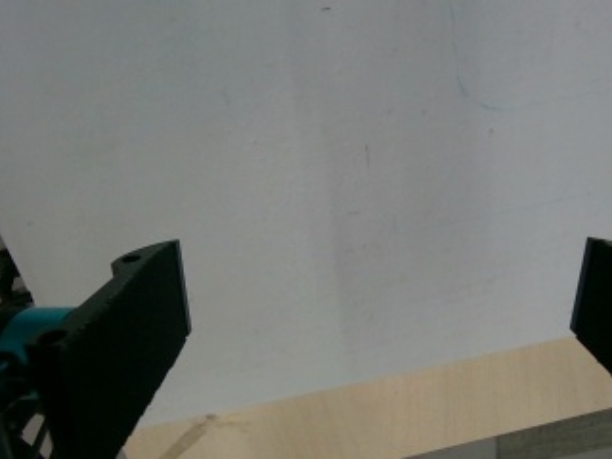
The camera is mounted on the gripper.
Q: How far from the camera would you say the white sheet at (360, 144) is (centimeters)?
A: It's about 26.9 cm away.
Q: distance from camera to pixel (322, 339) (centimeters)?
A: Pixel (322, 339) sits about 31.9 cm away.
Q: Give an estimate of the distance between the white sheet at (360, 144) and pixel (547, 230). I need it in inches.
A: roughly 6.3 in
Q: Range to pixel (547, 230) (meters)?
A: Somewhere near 0.301 m.
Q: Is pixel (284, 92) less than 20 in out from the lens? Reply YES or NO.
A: YES
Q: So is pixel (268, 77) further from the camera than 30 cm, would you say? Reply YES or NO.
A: NO
